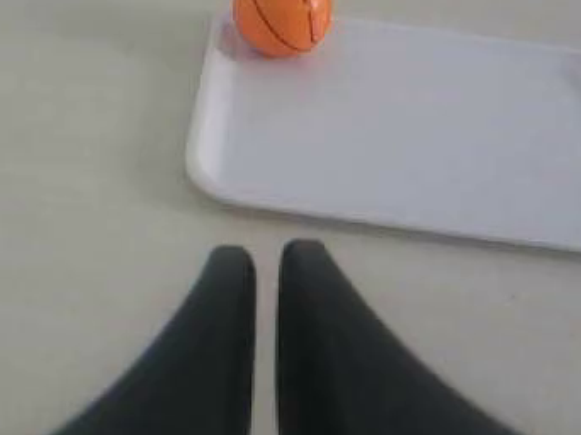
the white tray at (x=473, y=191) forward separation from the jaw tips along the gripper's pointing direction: 0.287 meters.
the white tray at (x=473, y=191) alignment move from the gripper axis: Right by 0.104 meters, down by 0.113 meters.
